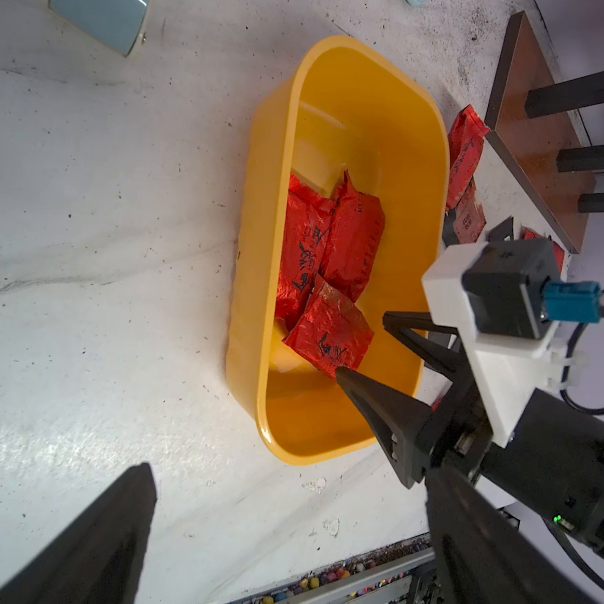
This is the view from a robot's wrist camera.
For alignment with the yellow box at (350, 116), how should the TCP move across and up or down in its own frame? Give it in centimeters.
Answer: 4.4 centimetres to the right, 7.8 centimetres up
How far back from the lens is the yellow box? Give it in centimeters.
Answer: 27.8 centimetres
